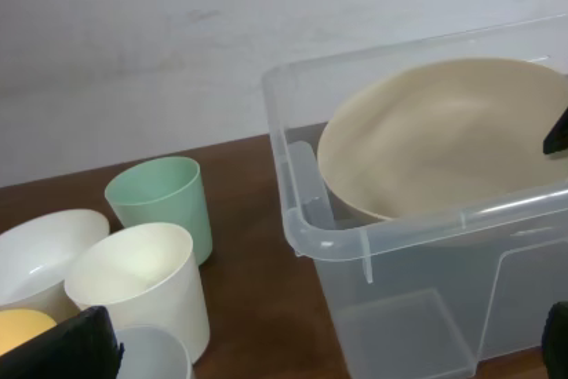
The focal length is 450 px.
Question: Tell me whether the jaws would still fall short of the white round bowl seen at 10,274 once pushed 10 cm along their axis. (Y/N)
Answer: Y

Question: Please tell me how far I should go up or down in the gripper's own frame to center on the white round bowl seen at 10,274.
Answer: It's 18.7 cm down in the gripper's frame.

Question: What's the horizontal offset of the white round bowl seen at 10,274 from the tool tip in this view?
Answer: Maybe 29.2 cm to the left.

